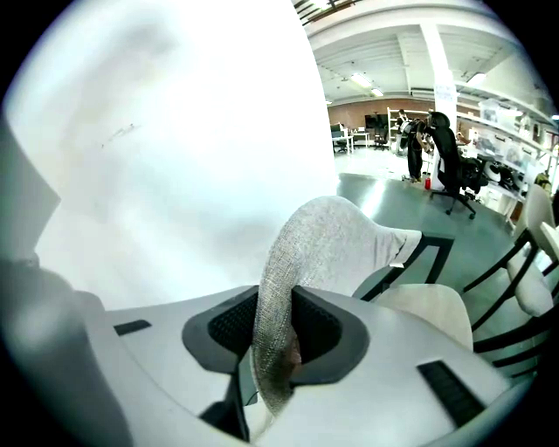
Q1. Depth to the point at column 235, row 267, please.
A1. 45.7cm

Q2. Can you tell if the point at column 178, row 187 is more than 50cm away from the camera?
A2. No

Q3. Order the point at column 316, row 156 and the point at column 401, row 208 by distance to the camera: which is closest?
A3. The point at column 316, row 156

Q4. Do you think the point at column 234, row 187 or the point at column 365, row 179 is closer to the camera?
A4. The point at column 234, row 187

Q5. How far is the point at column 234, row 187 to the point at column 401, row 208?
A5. 176.3cm

